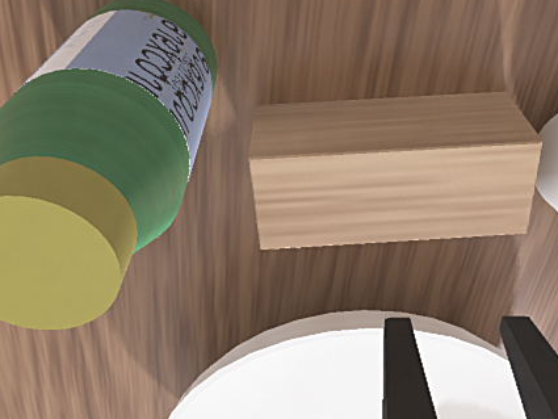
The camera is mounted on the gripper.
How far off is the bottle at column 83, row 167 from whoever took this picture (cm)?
The depth is 11.2cm.
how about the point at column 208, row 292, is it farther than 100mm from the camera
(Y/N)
Y
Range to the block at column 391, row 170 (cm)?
That's 16.8cm.
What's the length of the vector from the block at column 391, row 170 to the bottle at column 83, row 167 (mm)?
roughly 88mm
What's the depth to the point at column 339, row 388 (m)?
Depth: 0.269m.
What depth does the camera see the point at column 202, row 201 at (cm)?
22.0cm from the camera.
